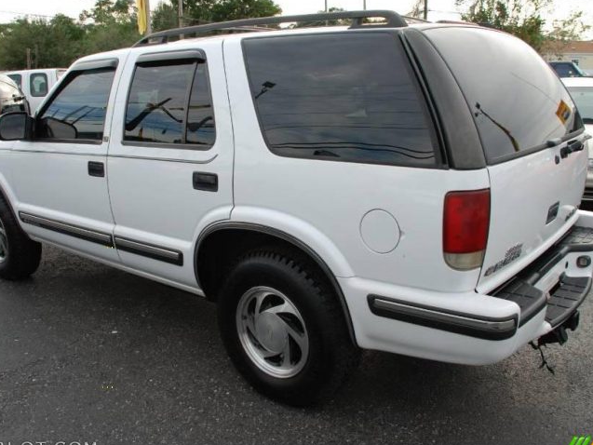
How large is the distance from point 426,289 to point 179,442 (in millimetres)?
1363

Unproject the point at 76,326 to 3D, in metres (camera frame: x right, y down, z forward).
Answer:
(-1.52, 0.72, 3.79)

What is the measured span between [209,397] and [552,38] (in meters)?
28.6

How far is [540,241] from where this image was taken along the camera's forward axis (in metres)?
2.70

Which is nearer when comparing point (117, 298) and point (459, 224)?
point (459, 224)

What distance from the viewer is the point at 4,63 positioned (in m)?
53.1

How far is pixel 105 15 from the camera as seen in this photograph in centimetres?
7107

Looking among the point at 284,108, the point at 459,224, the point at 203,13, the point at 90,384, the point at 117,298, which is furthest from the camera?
the point at 203,13

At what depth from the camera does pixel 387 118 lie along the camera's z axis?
2.25 meters

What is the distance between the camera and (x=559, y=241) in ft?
9.81

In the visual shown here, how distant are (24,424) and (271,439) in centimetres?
123

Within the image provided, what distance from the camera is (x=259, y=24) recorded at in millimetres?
2846

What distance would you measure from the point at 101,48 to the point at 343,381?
51.6 m

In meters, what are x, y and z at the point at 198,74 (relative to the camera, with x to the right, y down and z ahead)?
(-0.52, -0.79, 2.89)

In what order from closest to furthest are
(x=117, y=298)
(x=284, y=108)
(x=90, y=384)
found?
(x=284, y=108)
(x=90, y=384)
(x=117, y=298)

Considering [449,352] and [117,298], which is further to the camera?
[117,298]

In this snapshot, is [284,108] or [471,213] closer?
[471,213]

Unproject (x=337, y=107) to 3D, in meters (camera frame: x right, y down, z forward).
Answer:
(0.18, -0.51, 2.40)

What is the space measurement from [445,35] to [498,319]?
1.24m

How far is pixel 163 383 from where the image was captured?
3080 millimetres

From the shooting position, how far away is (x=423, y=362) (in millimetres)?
3255

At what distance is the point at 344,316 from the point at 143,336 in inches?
67.6

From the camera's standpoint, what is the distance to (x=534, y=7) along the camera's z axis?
75.7ft
